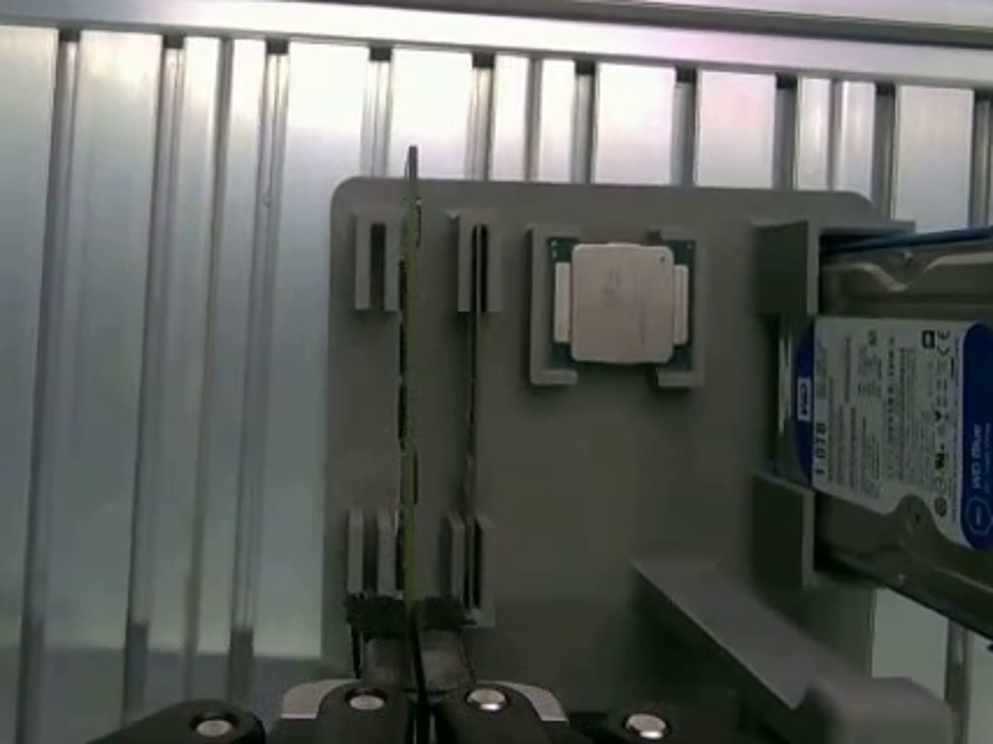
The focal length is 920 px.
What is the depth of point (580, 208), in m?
0.345
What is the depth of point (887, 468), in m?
0.271
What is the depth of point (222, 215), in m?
0.349
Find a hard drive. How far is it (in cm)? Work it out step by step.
Position in the image: (940, 419)
Opposite edges: (944, 233), (944, 612)
Apparent size = 612 - 233 = 379 px
Real size ≈ 10.3 cm
Distance = focal length * real size / apparent size = 920 * 10.3 / 379 = 25.0 cm
